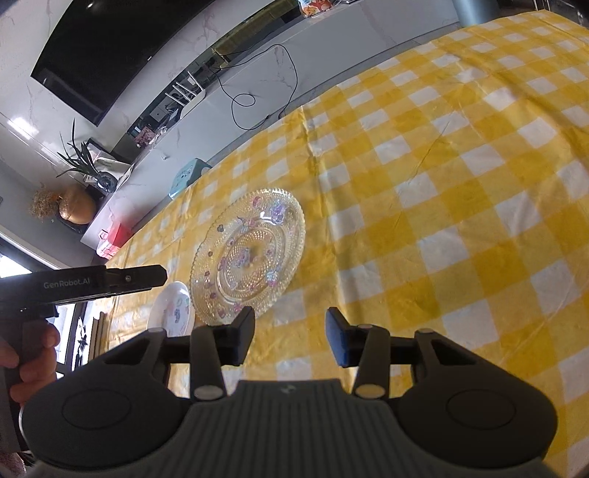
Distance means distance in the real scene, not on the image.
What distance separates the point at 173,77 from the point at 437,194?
166.8cm

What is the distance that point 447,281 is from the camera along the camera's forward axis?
0.505 ft

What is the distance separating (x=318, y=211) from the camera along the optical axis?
0.25m

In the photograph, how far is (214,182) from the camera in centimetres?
40.6

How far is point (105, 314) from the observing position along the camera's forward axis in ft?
1.52

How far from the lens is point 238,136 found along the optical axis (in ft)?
4.63

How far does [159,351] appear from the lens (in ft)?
0.24

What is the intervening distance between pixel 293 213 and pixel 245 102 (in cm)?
125.6

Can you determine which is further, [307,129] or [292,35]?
[292,35]

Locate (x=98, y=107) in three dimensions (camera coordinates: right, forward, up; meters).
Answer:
(-1.181, 1.234, 0.866)

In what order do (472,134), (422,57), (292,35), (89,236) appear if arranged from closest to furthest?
1. (472,134)
2. (422,57)
3. (292,35)
4. (89,236)

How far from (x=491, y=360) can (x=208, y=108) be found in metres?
1.49

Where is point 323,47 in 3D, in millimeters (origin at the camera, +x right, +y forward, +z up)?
(158, 1053, 948)

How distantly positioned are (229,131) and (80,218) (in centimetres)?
147.9

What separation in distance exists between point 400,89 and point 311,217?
0.19 m

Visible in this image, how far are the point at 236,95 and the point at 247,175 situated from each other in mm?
1120

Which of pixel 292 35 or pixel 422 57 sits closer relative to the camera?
pixel 422 57

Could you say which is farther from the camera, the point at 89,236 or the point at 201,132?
the point at 89,236

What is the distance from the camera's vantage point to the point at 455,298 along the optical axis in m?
0.15

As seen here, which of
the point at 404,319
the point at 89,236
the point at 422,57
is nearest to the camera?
the point at 404,319

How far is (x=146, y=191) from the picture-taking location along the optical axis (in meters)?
1.64

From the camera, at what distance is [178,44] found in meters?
1.13

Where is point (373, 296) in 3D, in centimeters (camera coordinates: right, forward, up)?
(5.7, 18.1, -3.3)
